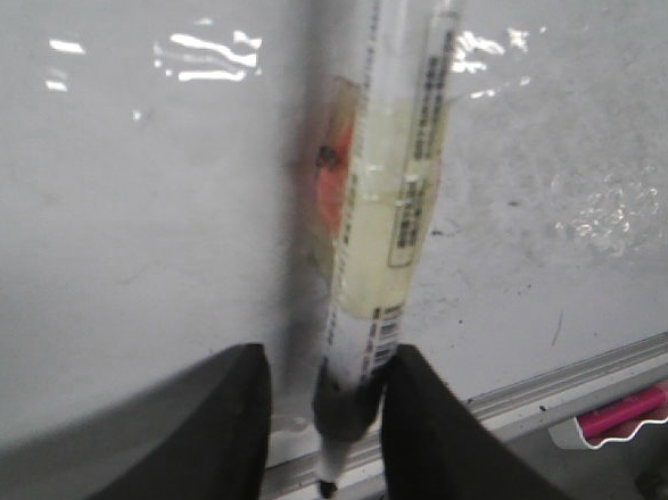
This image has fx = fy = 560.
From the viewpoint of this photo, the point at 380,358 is 10.4 centimetres away.
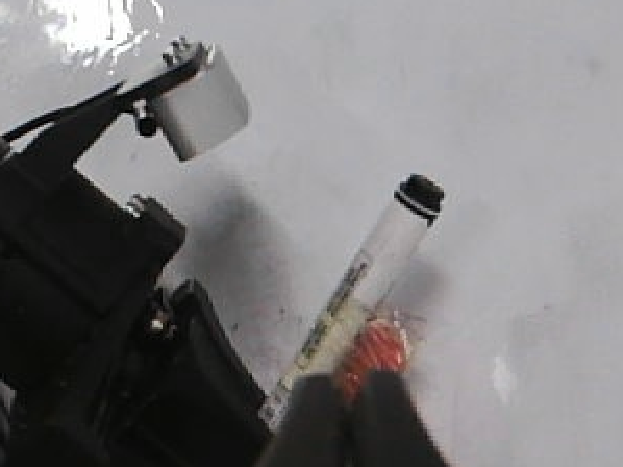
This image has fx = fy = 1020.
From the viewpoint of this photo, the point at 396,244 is 34.2 centimetres away.
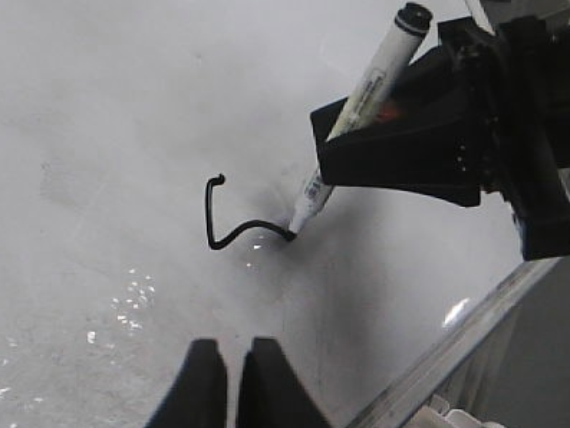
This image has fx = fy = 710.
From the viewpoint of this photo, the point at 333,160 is 32.7 centimetres away.
